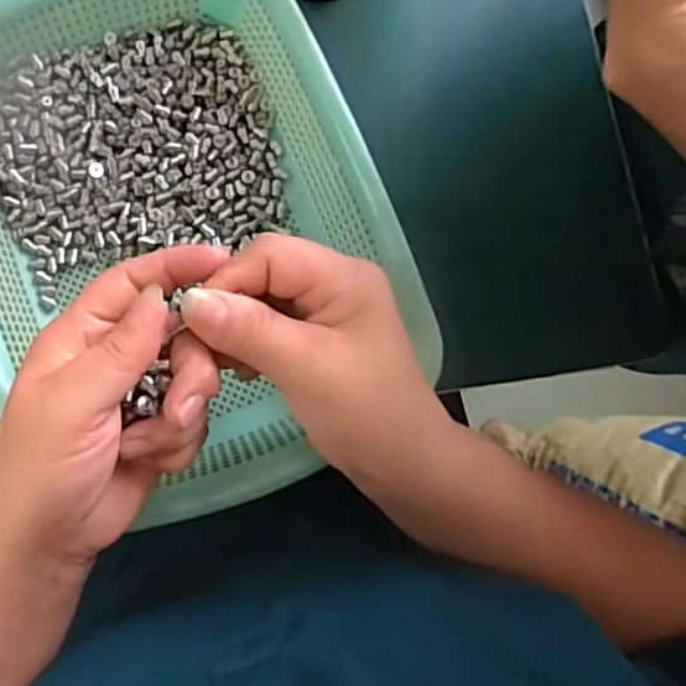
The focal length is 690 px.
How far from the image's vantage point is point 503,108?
49.8 cm

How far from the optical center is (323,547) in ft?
1.137

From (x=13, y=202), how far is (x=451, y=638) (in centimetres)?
32.2

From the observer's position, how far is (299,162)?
0.417 metres

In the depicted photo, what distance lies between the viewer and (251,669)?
0.256 meters

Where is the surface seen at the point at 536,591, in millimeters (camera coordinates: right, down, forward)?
(66, 90, 292)

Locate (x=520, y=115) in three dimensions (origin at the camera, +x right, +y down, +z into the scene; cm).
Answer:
(11.4, -15.9, 49.6)

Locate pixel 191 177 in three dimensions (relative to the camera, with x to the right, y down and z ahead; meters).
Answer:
(-0.095, -0.102, 0.406)

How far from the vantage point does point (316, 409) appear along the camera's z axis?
0.281 meters

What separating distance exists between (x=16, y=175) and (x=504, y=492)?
30.9 centimetres

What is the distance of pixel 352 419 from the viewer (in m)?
0.282

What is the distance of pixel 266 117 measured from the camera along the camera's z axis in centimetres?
41.7

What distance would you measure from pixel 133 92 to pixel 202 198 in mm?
78

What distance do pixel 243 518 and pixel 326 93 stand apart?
0.811 ft

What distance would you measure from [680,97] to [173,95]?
0.261 metres

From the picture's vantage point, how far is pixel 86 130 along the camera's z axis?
0.387 meters

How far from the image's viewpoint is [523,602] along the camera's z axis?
0.284 m
